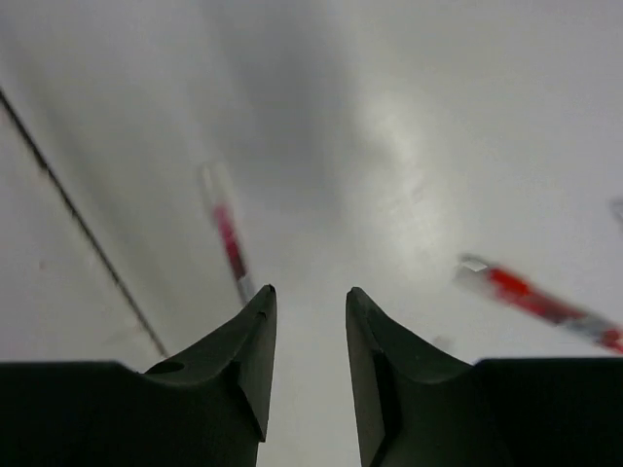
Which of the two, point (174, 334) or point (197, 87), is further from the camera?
Point (174, 334).
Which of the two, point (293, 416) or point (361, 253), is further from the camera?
Point (293, 416).
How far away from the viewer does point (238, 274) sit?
About 0.288 m.
